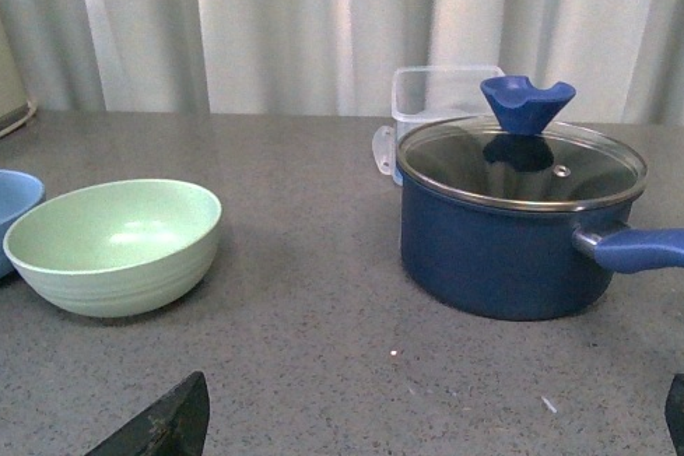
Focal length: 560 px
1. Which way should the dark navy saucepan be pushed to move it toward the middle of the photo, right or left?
left
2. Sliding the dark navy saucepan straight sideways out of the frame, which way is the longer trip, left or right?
left
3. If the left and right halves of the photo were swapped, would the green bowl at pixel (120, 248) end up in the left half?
no
